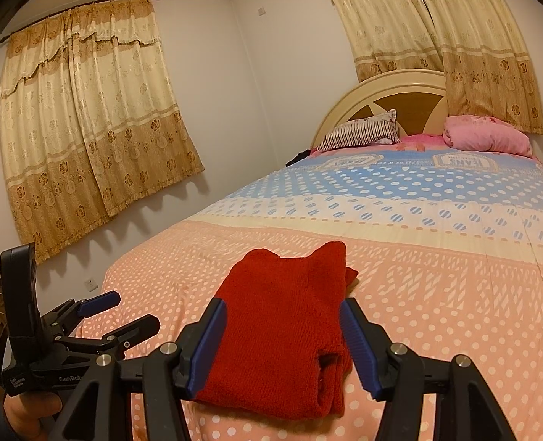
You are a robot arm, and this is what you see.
Estimate the distance from the camera to the spot at pixel (142, 154). [centimeters]
Answer:
144
distance from camera to the spot at pixel (300, 135), in centimeters?
Answer:
214
How distant is the spot at pixel (403, 247) from the spot at pixel (89, 253), in centimeters?
Answer:
171
What's the depth of the spot at pixel (403, 247) in this frame, in centimeters?
Answer:
36
Is the spot at pixel (231, 254) less than 70 cm away from where the picture was taken?
Answer:
Yes
Distance between the spot at pixel (142, 154) and the spot at pixel (231, 254) please
[centimeters]
Answer:
135
Give me the depth of the spot at pixel (121, 136). [centimeters]
Answer:
131
